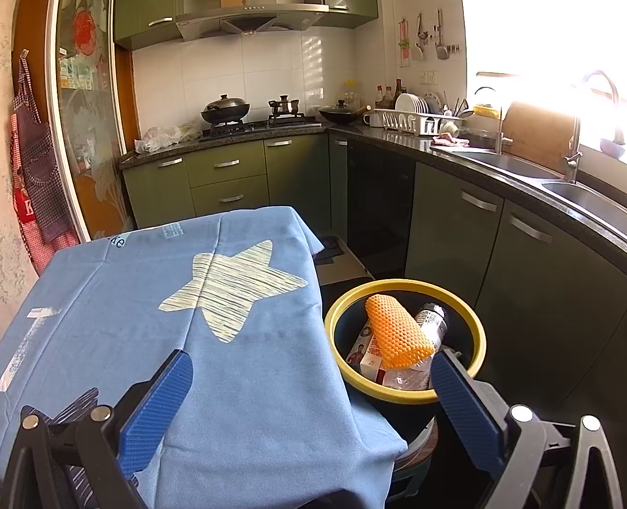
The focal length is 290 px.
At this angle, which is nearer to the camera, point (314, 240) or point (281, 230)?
point (281, 230)

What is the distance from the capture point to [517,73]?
2.804 feet

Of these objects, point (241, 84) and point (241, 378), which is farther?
point (241, 84)

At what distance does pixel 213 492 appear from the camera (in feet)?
0.52

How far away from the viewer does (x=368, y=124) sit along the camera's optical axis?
1644 millimetres

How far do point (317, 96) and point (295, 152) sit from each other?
70.1 centimetres

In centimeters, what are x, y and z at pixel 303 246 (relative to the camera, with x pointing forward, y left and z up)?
(49.2, 1.8, 1.4)

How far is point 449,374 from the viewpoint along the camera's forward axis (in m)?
0.09

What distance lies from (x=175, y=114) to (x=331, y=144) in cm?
115.6

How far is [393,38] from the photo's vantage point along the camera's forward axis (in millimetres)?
1487

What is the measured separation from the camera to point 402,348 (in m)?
0.33

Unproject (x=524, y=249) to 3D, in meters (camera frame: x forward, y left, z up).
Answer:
(0.553, -0.498, 0.020)

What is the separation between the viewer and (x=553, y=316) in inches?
18.84

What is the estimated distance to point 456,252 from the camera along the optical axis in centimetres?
81.7

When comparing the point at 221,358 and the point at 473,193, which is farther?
the point at 473,193

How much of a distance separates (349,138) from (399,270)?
27.71 inches

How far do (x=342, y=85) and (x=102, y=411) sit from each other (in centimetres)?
238.0

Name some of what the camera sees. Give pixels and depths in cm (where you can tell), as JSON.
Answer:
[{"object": "yellow-rimmed dark bin", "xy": [479, 332], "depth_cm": 34.7}, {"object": "clear plastic bottle", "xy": [432, 322]}, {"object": "small printed carton", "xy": [363, 353]}, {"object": "orange foam net", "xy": [396, 332]}, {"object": "sink", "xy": [596, 205]}]
